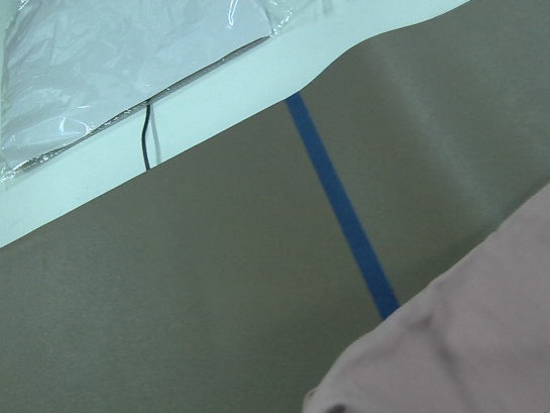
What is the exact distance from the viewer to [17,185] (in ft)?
1.665

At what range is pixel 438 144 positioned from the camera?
0.235 m

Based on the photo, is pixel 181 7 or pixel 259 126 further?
pixel 181 7

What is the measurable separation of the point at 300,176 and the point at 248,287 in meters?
0.066

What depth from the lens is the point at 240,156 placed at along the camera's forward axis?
0.279 metres

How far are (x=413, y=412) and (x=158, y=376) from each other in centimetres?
13.0

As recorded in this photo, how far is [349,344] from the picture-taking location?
8.43 inches

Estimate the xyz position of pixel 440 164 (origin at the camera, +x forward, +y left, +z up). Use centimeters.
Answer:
(23.1, -8.1, 2.1)

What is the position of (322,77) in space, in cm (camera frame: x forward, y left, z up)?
(27.6, -2.8, 7.6)

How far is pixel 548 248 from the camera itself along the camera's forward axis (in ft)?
0.650

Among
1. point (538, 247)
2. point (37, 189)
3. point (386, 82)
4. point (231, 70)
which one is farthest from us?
point (37, 189)

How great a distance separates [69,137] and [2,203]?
0.336ft

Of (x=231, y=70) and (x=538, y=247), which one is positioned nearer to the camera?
(x=538, y=247)

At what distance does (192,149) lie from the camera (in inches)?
11.63

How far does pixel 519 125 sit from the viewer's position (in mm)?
224

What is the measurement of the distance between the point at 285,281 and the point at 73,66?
44.6 cm

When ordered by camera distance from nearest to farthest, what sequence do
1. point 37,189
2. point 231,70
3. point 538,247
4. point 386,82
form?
point 538,247, point 386,82, point 231,70, point 37,189

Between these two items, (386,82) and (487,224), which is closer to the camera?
(487,224)

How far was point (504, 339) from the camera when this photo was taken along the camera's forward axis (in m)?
0.189

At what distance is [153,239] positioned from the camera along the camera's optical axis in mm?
280

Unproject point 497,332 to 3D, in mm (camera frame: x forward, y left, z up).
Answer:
(191, -89, -51)

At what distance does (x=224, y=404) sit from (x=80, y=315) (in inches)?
4.35

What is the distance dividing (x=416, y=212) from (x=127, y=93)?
0.373 meters
